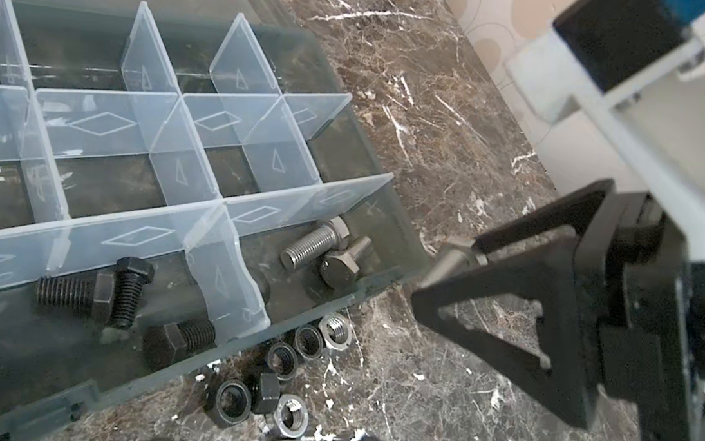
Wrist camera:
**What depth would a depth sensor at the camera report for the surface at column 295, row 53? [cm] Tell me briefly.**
About 35.0cm from the camera.

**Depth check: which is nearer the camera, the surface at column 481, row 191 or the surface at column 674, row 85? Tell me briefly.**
Should be the surface at column 674, row 85.

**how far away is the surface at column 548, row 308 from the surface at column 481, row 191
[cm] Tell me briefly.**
Straight line: 35.0cm.

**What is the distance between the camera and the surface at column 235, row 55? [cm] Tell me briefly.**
Around 29.1cm.

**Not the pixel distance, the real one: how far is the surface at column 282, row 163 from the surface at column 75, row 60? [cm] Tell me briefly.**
About 14.4cm, straight-line.

